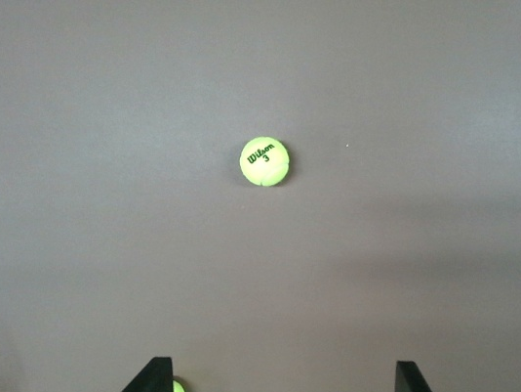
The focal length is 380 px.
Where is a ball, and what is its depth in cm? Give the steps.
Location: (264, 160)
Edges: (264, 137), (264, 186)
Span in pixels = 186 - 137 = 49 px
True span ≈ 6.7 cm
Depth = focal length × true span / span in pixels = 380 × 6.7 / 49 = 52.0 cm
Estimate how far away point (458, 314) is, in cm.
61.3
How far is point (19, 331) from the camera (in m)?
0.635
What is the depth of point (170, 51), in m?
0.548
